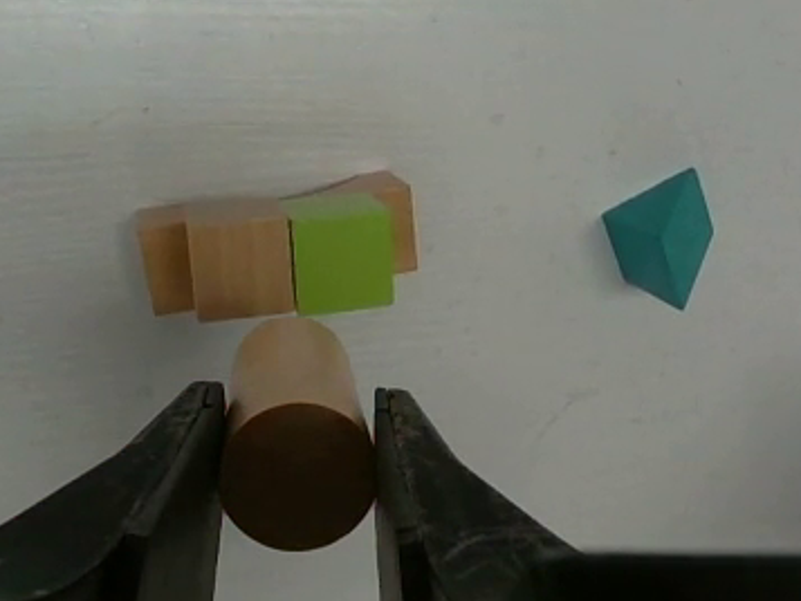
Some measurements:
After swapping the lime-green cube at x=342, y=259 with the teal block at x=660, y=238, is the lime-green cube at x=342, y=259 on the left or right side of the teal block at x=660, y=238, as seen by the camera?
right
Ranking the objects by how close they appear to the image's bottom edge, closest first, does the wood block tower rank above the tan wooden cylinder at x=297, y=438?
no
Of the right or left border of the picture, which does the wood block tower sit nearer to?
left
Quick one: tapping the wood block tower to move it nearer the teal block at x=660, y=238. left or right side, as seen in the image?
left
